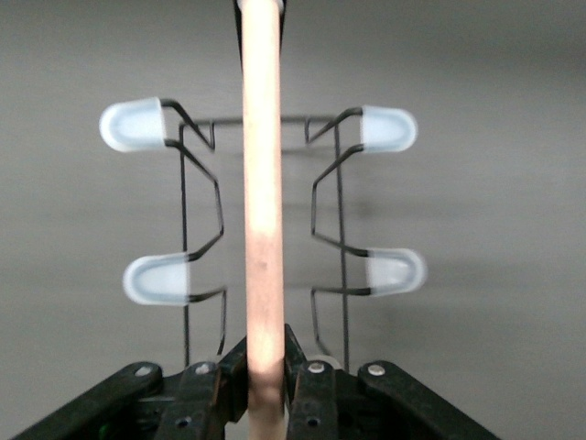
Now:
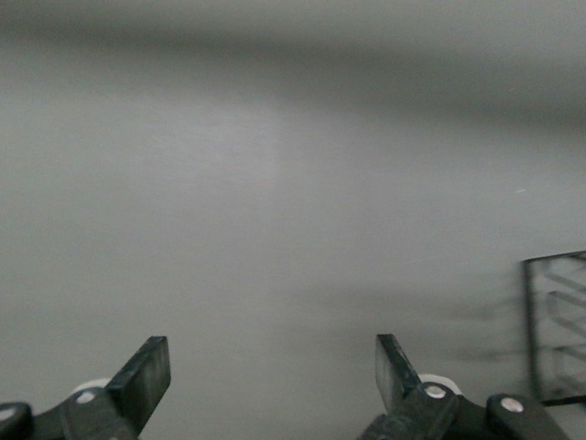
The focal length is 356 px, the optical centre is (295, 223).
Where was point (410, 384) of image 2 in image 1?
on the gripper
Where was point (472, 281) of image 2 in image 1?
[565, 292]
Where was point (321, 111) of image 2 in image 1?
[353, 65]
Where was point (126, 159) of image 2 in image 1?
[85, 144]
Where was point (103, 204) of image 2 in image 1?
[57, 208]
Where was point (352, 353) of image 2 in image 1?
hidden
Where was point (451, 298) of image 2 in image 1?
[537, 315]
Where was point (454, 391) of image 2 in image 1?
on the gripper
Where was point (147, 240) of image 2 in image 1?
[120, 254]
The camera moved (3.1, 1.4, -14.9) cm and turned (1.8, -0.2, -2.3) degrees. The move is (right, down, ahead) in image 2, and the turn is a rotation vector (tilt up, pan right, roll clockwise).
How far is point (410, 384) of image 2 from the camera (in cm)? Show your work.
In image 1: it moves with the camera, so can't triangulate
Estimated depth ~ 11.4 cm
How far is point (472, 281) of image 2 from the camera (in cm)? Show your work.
In image 1: (565, 292)
Lens distortion: small
Corrected for the turn = (565, 292) rotated by (-1.8, 0.2, 2.3) degrees = (566, 315)
Disparity in x = 566 - 472 = 94 px
Pixels from centre = 566 - 295 = 271 px
Depth = (focal length * move right - pixels from centre * move ahead) / disparity = (356 * 3.1 - 271 * (-14.9)) / 94 = (1103.6 - (-4037.9)) / 94 = 5141.5 / 94 = 54.7 cm
